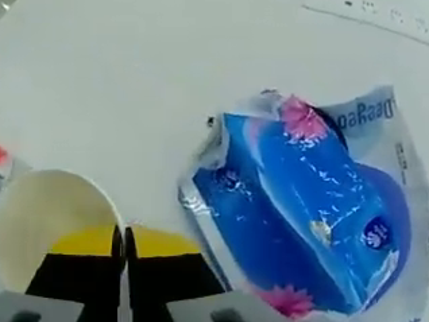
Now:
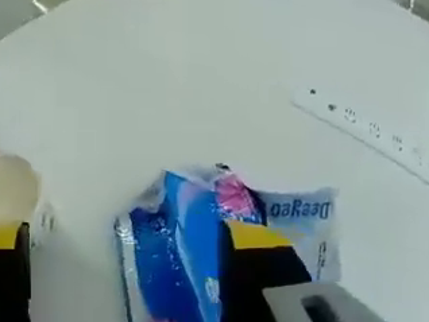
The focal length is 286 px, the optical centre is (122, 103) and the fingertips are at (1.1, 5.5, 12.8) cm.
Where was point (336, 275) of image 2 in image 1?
[421, 173]
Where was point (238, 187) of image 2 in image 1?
[302, 109]
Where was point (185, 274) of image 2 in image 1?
[287, 224]
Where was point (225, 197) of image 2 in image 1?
[293, 123]
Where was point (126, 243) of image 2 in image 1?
[199, 213]
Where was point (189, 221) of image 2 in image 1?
[267, 162]
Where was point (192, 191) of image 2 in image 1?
[258, 128]
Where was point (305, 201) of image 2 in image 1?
[368, 104]
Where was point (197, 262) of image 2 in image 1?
[293, 206]
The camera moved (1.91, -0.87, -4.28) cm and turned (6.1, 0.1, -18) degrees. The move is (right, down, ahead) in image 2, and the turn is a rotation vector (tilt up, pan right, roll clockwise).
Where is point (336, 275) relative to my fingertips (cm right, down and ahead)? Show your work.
Match in image 1: (421, 173)
Lens distortion: too large to triangulate
Depth by eye ≈ 15.2 cm
Right of the camera ≈ 17.6 cm
Down from the camera ≈ 14.2 cm
From the fingertips = (right, down, depth) − fingertips = (17.6, 14.2, 15.2) − (1.1, 5.5, 12.8) = (16.5, 8.7, 2.4) cm
Would the fingertips close on that exact spot? no
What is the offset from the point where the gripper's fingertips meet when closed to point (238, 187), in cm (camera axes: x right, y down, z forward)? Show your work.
Match in image 1: (302, 109)
Lens distortion: too large to triangulate
Depth by eye ≈ 20.2 cm
Right of the camera ≈ 9.0 cm
Down from the camera ≈ 6.6 cm
From the fingertips = (right, down, depth) − fingertips = (9.0, 6.6, 20.2) − (1.1, 5.5, 12.8) = (7.9, 1.1, 7.4) cm
Would the fingertips close on that exact spot? no
